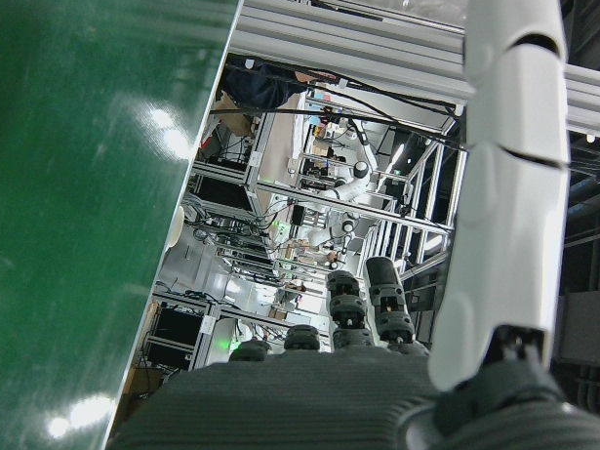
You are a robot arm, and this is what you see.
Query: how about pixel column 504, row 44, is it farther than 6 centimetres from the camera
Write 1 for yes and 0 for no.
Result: 1
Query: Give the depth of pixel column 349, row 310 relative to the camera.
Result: Maybe 22.1 centimetres.
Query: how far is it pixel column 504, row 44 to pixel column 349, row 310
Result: Best guess: 15.8 centimetres.
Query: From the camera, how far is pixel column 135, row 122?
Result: It's about 20.6 centimetres away.
